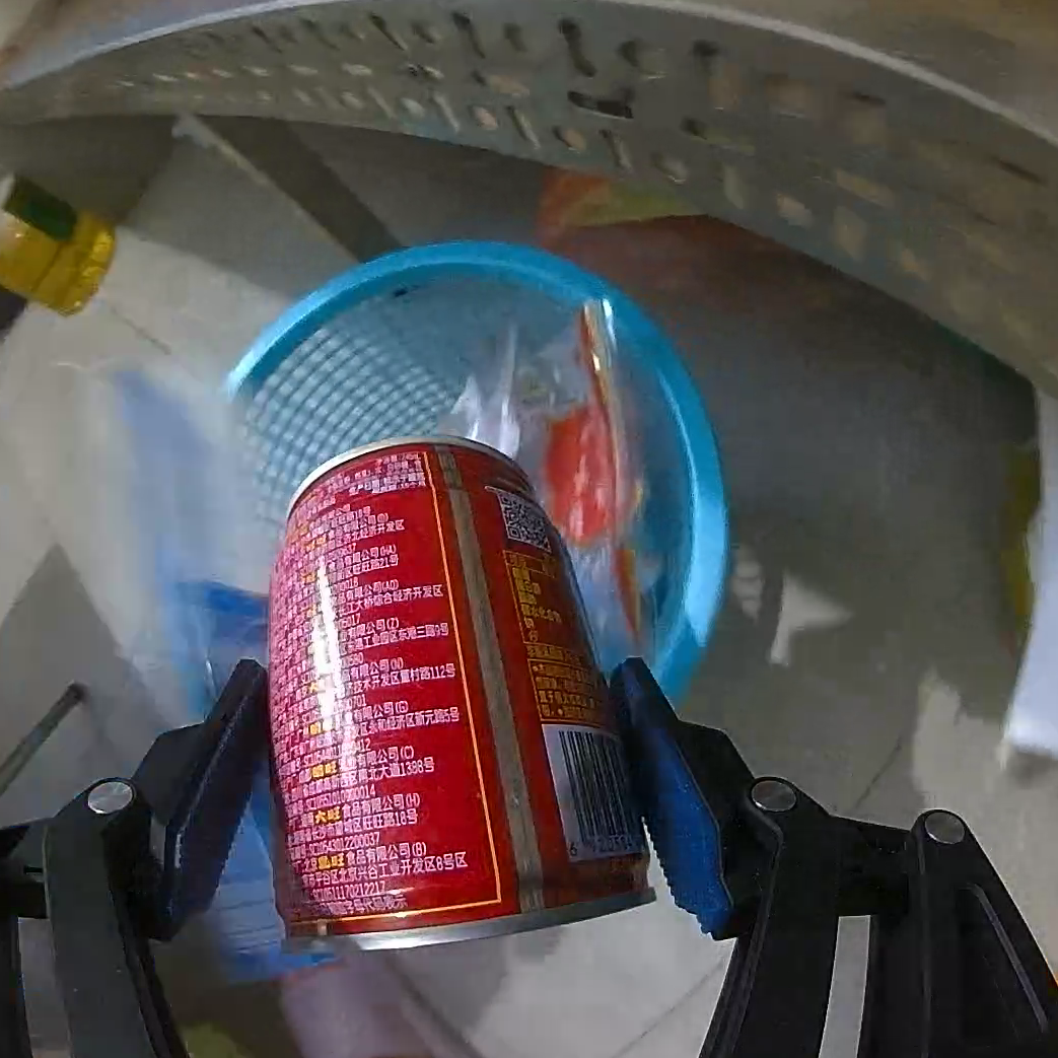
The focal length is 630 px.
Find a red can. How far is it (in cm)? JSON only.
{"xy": [432, 695], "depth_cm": 8.7}
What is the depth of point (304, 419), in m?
0.313
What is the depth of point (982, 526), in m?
0.302
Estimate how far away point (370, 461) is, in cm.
11.0
